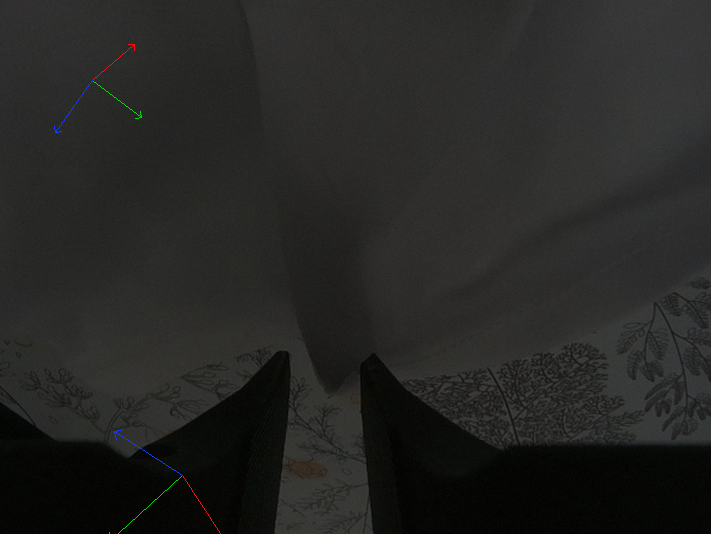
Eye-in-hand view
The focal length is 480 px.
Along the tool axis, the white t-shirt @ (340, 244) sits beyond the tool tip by 26 millimetres.
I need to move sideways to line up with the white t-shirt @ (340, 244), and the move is 5 millimetres right.
